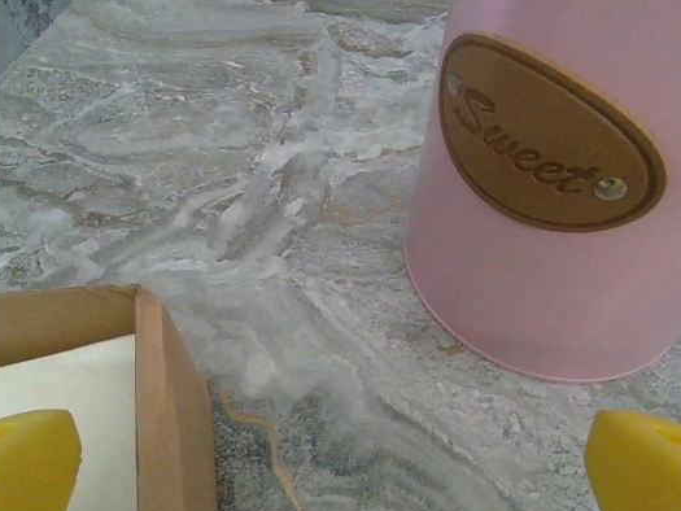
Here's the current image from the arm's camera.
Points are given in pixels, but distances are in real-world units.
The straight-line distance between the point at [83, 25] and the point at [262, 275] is 22.5 cm.
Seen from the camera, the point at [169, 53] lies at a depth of 28.4 cm.
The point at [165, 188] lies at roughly 21.9 cm from the camera.
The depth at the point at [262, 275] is 19.3 cm.
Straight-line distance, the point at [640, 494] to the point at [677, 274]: 6.4 cm.
